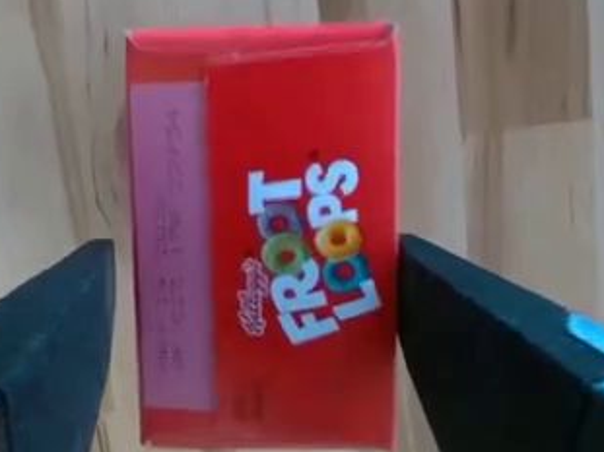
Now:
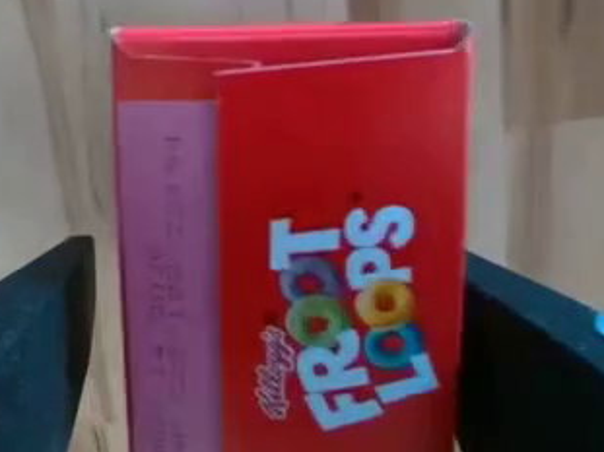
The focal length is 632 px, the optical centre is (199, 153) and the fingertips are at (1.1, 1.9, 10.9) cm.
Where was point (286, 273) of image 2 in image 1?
[261, 216]
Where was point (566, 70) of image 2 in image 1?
[514, 85]
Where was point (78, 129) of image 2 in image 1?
[82, 137]
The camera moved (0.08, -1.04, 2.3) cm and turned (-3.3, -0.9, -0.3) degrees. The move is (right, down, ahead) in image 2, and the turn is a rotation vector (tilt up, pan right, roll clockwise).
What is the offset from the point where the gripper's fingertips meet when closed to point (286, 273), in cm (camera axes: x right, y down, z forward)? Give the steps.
Match in image 1: (261, 216)
Lens distortion: small
Corrected for the turn = (261, 216) rotated by (3.3, 0.9, 0.3) degrees = (271, 180)
Parallax in y = 180 - 273 = -93 px
Pixels from centre = 180 - 153 = 27 px
Depth = (focal length * move down - pixels from centre * move ahead) / parallax = (632 * (-1.04) - 27 * 2.3) / (-93) = (-657.28 - 62.1) / (-93) = -719.38 / (-93) = 7.7 cm
Right of the camera = (x - centre x) * depth / focal length = (286 - 199) * 7.7 / 632 = 1.1 cm
Down from the camera = (y - centre y) * depth / focal length = (273 - 153) * 7.7 / 632 = 1.5 cm
From the fingertips = (right, down, depth) - fingertips = (1.1, 1.5, 7.7) - (1.1, 1.9, 10.9) = (0.0, -0.4, -3.2) cm
Would the fingertips close on that exact spot? maybe
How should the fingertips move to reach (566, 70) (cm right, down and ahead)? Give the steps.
Match in image 1: (514, 85)
Lens distortion: small
Corrected for the turn = (514, 85) rotated by (3.3, 0.9, 0.3) degrees = (529, 49)
Parallax in x = 529 - 566 = -37 px
Pixels from centre = 529 - 199 = 330 px
Depth = (focal length * move right - pixels from centre * move ahead) / parallax = (632 * 0.08 - 330 * 2.3) / (-37) = (50.56 - 759) / (-37) = -708.44 / (-37) = 19.1 cm
Right of the camera = (x - centre x) * depth / focal length = (566 - 199) * 19.1 / 632 = 11.1 cm
Down from the camera = (y - centre y) * depth / focal length = (70 - 153) * 19.1 / 632 = -2.5 cm
From the fingertips = (right, down, depth) - fingertips = (11.1, -2.5, 19.1) - (1.1, 1.9, 10.9) = (10.0, -4.4, 8.2) cm
Would the fingertips close on that exact spot? no
